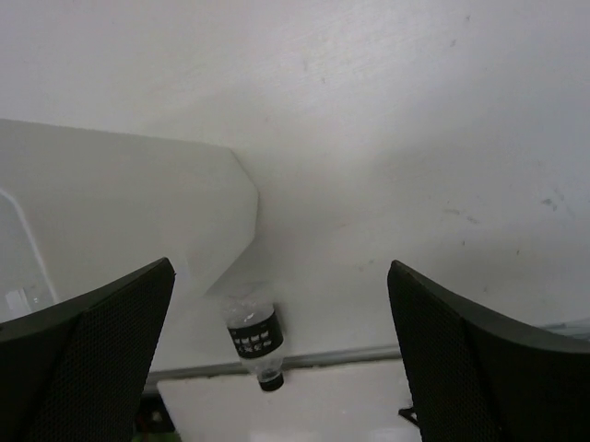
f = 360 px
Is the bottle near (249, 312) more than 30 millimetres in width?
Yep.
